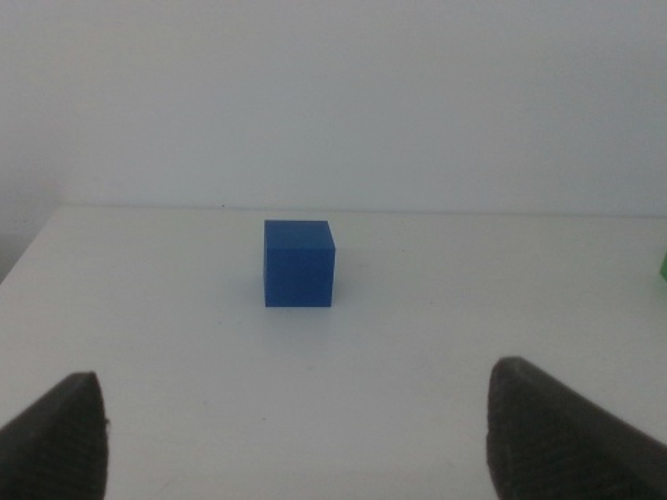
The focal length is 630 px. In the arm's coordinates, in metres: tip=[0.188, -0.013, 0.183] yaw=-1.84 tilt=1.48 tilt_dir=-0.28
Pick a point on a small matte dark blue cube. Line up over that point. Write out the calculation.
Small matte dark blue cube: pixel (299, 243)
Where the gripper would land: below the picture
Error right in the picture ≈ 0.018 m
Error up in the picture ≈ 0.334 m
Picture right, in the arm's axes = (cos(yaw), sin(yaw)) = (cos(-1.84), sin(-1.84)) = (-0.266, -0.964)
Picture up, in the arm's axes = (-sin(yaw), cos(yaw)) = (0.964, -0.266)
Move = error right · picture right + error up · picture up = 0.018 · (-0.266, -0.964) + 0.334 · (0.964, -0.266) = (0.317, -0.106) m
Target = tip + move = (0.188, -0.013) + (0.317, -0.106) = (0.505, -0.119) m
Distance to move = √(0.317² + (-0.106)²) = 0.334 m
Lined up to begin with (within 0.02 m)? 0.334 ≥ 0.02, so no
